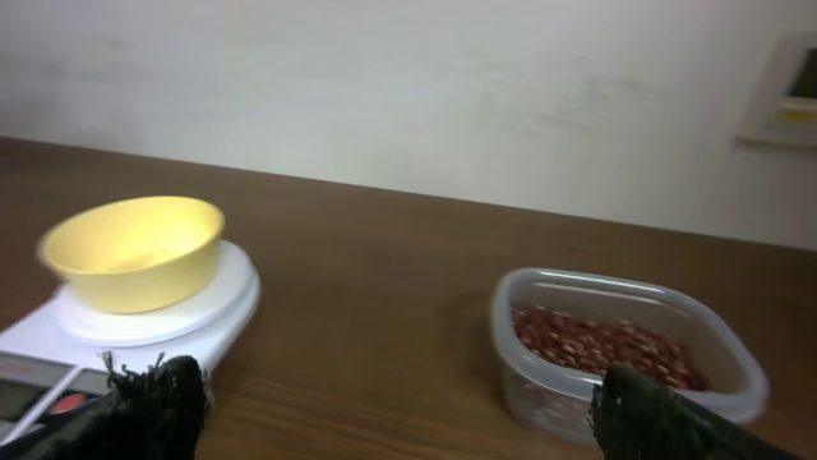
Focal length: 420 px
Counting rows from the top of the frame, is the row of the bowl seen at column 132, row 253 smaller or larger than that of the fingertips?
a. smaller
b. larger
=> a
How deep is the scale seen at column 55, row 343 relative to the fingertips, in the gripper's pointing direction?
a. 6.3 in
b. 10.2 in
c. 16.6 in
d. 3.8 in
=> a
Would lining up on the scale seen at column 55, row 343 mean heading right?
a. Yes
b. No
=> b
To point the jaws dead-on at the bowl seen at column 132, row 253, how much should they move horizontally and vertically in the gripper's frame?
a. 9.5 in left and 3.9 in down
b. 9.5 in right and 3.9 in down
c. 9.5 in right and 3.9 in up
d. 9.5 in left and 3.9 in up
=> a
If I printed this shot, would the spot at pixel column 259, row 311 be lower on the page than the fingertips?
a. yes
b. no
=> b
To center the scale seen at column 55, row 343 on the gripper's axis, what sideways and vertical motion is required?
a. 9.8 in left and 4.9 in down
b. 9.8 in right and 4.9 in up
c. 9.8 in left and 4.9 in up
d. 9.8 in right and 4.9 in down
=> a
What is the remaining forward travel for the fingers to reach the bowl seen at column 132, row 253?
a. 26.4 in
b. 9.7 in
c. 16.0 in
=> b
